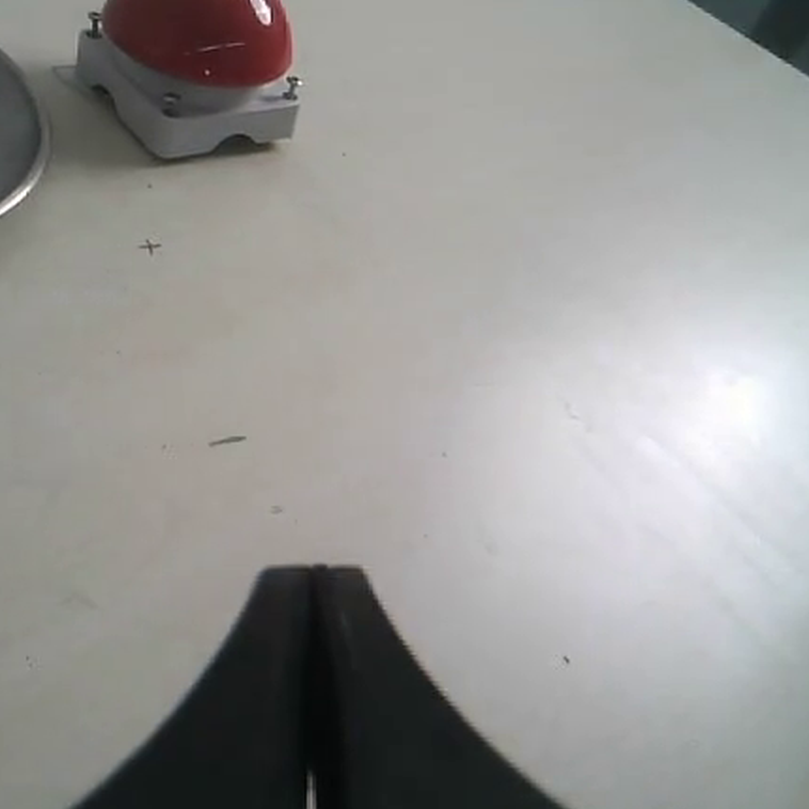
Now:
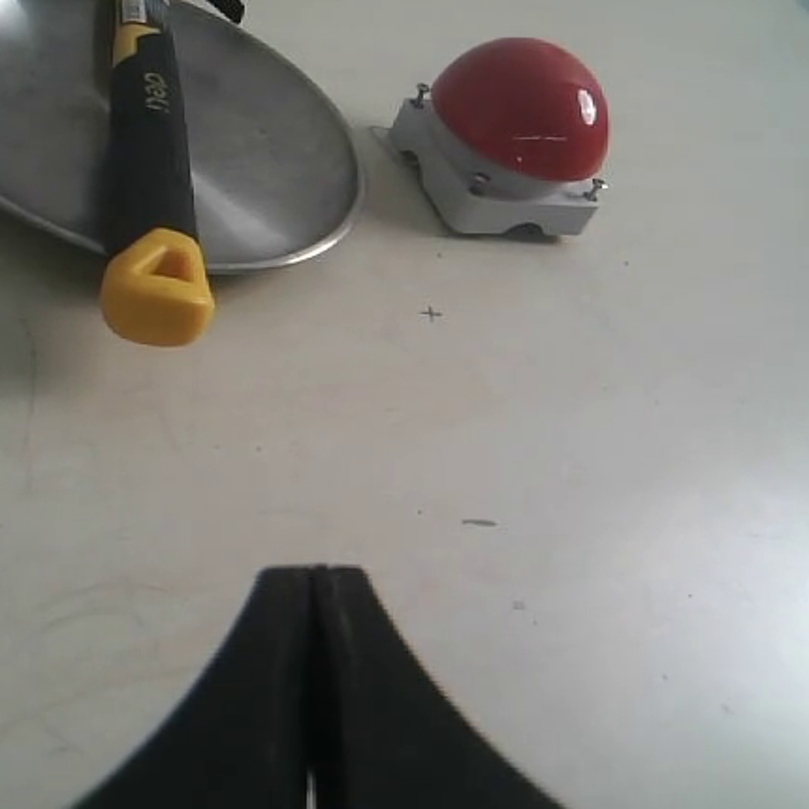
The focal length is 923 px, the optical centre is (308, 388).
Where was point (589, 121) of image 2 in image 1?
[266, 21]
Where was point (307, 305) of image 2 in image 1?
[8, 267]
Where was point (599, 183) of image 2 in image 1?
[294, 80]
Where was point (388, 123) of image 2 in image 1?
[71, 60]
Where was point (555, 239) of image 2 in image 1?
[269, 146]
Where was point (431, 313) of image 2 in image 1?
[150, 245]
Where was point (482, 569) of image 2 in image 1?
[235, 485]
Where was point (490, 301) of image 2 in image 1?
[209, 221]
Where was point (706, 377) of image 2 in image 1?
[435, 247]
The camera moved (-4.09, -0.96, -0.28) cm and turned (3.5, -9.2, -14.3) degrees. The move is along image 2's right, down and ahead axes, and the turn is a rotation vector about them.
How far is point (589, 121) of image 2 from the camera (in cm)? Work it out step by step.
Match in image 1: (266, 21)
Lens distortion: small
Corrected for the turn = (266, 21) rotated by (-3.5, 9.2, 14.3) degrees = (497, 99)
Parallax in x = 497 − 589 = -92 px
Pixels from centre = 497 − 308 = 189 px
Depth = (focal length × move right − pixels from centre × move ahead) / parallax = (923 × (-4.09) − 189 × (-0.28)) / (-92) = (-3775.07 − (-52.92)) / (-92) = -3722.15 / (-92) = 40.5 cm
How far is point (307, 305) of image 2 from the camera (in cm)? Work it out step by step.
Match in image 1: (8, 267)
Lens distortion: small
Corrected for the turn = (8, 267) rotated by (-3.5, 9.2, 14.3) degrees = (195, 277)
Parallax in x = 195 − 307 = -112 px
Pixels from centre = 195 − 308 = -113 px
Depth = (focal length × move right − pixels from centre × move ahead) / parallax = (923 × (-4.09) − (-113) × (-0.28)) / (-112) = (-3775.07 − 31.64) / (-112) = -3806.71 / (-112) = 34.0 cm
